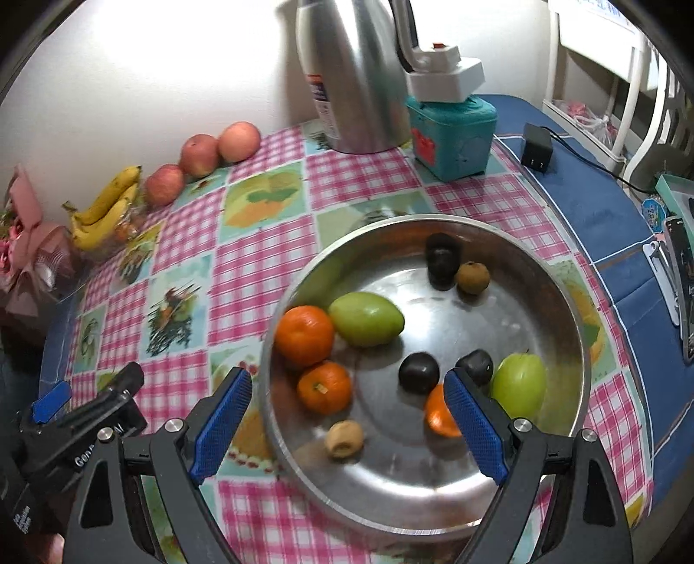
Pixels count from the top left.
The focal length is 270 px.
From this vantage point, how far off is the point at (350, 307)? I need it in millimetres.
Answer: 176 mm from the camera.
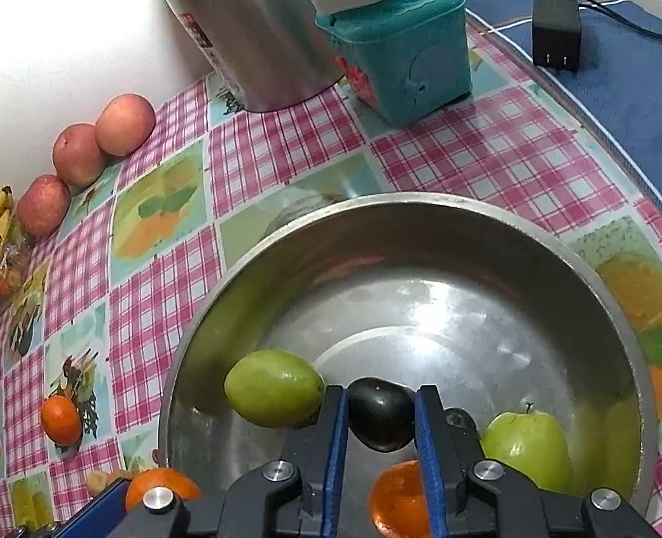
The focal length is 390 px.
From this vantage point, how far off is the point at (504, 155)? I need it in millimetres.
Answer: 214 mm from the camera.
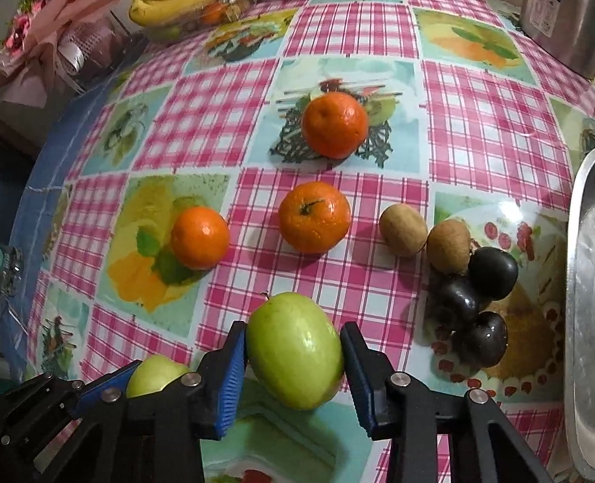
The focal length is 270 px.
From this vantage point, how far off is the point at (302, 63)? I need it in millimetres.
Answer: 199 mm from the camera.
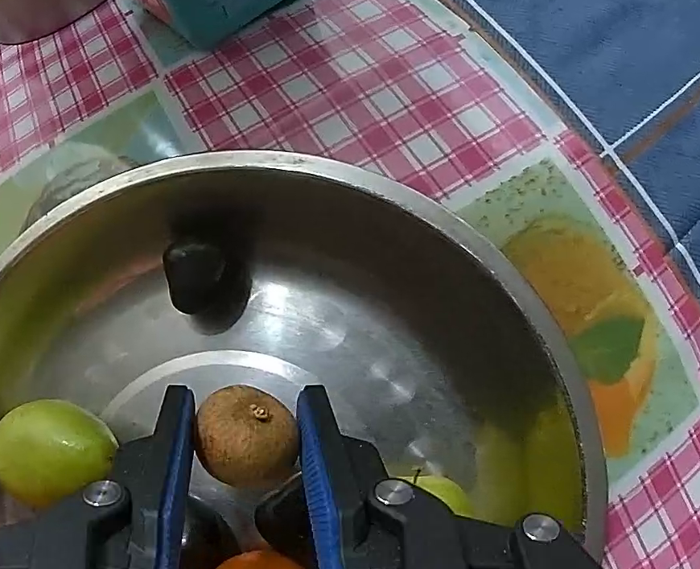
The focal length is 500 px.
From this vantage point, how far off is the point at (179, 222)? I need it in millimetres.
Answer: 160 mm from the camera.
